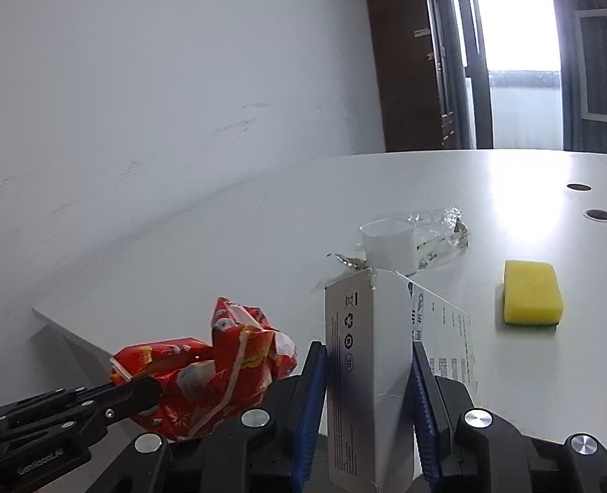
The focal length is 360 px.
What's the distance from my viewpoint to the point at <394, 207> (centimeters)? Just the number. 67.4
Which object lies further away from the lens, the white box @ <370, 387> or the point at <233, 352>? point at <233, 352>
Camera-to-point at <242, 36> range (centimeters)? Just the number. 121.5
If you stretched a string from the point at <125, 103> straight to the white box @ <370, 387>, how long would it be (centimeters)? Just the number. 103.1
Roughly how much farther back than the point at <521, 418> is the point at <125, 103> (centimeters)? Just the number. 66.5
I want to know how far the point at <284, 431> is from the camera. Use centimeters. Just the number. 7.4
